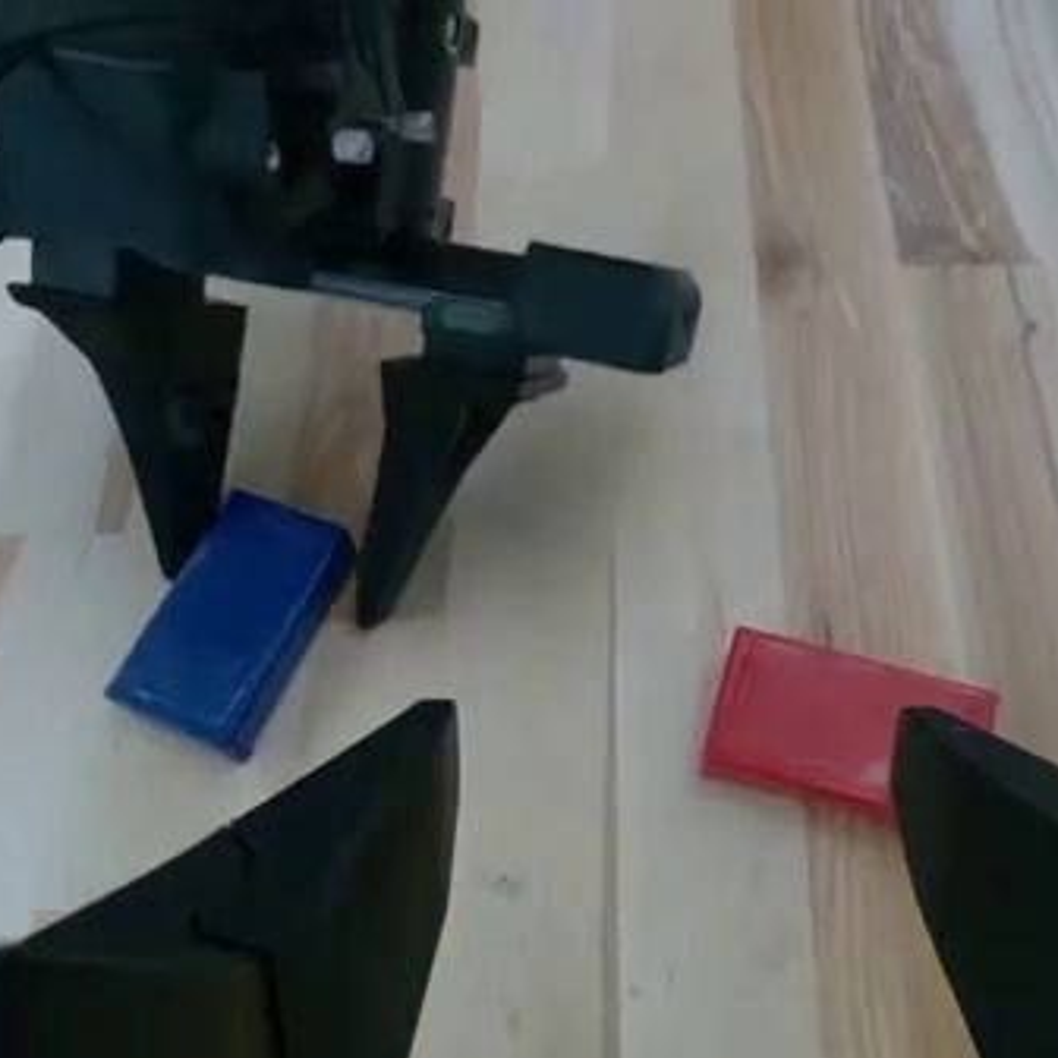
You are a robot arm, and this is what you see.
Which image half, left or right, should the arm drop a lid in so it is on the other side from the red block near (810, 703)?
left

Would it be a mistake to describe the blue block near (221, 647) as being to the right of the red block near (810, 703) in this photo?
yes

